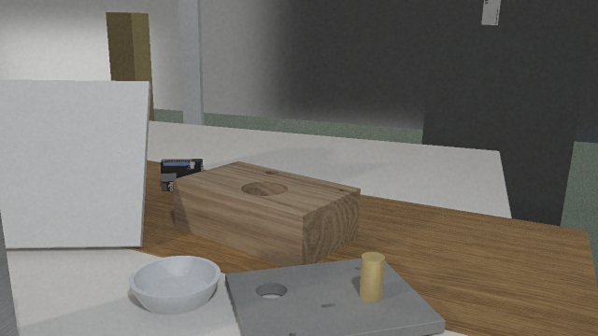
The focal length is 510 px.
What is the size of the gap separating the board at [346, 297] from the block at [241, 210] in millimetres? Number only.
5
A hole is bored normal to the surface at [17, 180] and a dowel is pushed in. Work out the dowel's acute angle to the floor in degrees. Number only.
30
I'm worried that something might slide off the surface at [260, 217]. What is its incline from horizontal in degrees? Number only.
90
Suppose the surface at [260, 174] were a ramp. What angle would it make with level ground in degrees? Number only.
0
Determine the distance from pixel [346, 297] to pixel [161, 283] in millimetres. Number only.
155
